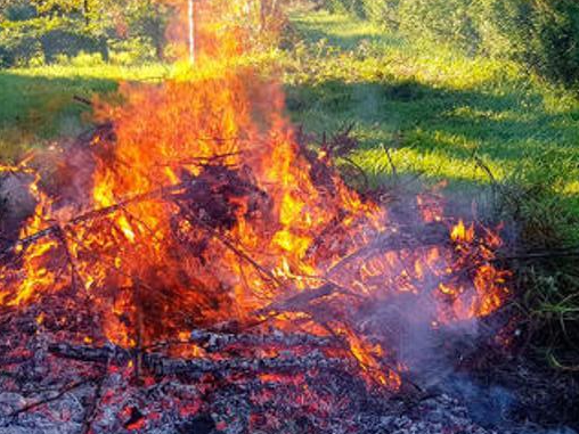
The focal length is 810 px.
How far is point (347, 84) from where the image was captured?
13.9 metres

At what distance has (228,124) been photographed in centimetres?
600

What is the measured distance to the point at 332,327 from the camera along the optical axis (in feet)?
14.5

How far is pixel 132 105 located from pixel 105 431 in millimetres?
3249

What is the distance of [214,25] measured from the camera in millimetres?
19520

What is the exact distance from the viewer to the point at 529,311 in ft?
15.2

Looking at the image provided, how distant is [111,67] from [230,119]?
1284 cm

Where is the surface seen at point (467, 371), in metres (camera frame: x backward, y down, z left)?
(-4.36, 0.81, -0.93)

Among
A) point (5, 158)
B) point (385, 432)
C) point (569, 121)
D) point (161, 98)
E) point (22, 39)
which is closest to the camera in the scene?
point (385, 432)

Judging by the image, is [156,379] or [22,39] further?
[22,39]

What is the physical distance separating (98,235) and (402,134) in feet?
20.8

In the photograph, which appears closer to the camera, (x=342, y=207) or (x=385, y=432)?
(x=385, y=432)

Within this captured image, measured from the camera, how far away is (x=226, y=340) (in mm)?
4223

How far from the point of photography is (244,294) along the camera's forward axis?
4759 mm

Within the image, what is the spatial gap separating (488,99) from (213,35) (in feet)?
28.8

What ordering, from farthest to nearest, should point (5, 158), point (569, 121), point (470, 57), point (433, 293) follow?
point (470, 57) → point (569, 121) → point (5, 158) → point (433, 293)

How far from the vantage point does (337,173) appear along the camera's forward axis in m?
5.56

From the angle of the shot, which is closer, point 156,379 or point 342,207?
point 156,379

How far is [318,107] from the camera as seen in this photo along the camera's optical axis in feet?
39.8

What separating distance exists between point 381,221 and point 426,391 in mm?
1335

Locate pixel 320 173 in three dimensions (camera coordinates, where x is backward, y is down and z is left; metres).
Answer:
(-5.36, -0.29, -0.20)

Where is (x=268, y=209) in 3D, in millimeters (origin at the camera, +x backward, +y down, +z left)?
(-5205, -52, 138)

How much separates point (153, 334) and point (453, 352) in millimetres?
1633
